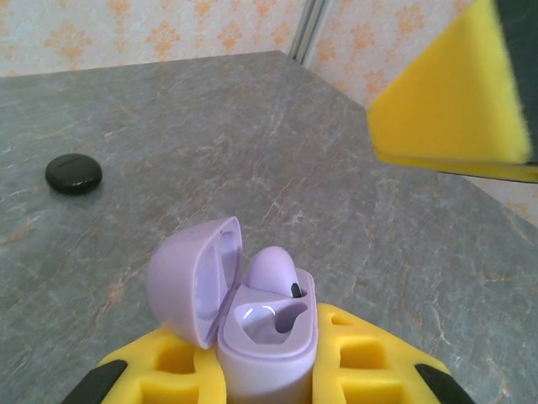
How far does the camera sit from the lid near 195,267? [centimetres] Maybe 6.1 centimetres.
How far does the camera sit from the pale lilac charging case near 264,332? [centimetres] Maybe 7.2 centimetres.
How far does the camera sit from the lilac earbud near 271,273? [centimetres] Maybe 8.2 centimetres.
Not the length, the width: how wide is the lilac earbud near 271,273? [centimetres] The lilac earbud near 271,273: about 1.2 centimetres.
